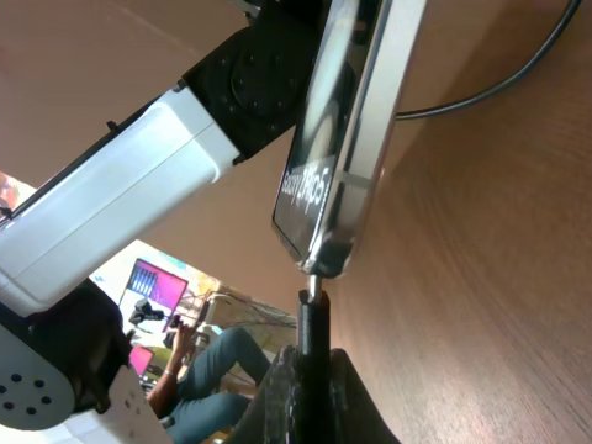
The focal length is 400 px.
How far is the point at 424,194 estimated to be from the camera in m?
0.625

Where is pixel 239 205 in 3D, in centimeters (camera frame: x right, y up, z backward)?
(-11.5, 3.5, -84.1)

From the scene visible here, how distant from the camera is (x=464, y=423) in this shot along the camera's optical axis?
348 mm

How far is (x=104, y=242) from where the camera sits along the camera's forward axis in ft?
0.844

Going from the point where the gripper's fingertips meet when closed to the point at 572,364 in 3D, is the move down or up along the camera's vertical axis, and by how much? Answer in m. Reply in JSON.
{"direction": "down", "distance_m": 0.071}

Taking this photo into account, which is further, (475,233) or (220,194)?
(220,194)

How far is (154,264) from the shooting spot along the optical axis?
260.9 cm

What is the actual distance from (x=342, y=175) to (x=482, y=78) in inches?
26.77

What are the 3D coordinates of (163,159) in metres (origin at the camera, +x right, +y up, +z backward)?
(-0.077, 0.037, -0.240)

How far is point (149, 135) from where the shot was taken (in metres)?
0.236

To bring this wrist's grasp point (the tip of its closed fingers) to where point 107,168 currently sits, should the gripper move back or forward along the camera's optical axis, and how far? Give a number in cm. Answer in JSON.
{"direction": "forward", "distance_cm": 14.8}

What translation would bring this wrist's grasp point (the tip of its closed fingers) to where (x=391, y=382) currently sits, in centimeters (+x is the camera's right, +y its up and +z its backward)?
(10.9, -15.9, -37.9)

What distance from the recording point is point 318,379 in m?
0.082

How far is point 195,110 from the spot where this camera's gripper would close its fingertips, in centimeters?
17.7

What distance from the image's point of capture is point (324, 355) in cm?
8.5

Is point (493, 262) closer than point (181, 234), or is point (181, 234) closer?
point (493, 262)

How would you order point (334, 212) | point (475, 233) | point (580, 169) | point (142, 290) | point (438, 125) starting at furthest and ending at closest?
point (142, 290) → point (438, 125) → point (475, 233) → point (580, 169) → point (334, 212)

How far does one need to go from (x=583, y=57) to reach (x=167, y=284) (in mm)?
2567

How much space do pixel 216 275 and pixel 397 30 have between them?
0.870m

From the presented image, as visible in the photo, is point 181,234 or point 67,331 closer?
point 67,331

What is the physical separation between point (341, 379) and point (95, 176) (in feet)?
0.720

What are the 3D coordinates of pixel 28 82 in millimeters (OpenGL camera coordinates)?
(-492, 259, -764)

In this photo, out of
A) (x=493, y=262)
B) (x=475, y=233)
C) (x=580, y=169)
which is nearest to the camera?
(x=580, y=169)

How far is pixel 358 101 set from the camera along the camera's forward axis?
60 millimetres

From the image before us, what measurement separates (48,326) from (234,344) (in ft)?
4.877

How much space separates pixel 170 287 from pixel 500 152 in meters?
2.466

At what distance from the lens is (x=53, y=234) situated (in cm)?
25.4
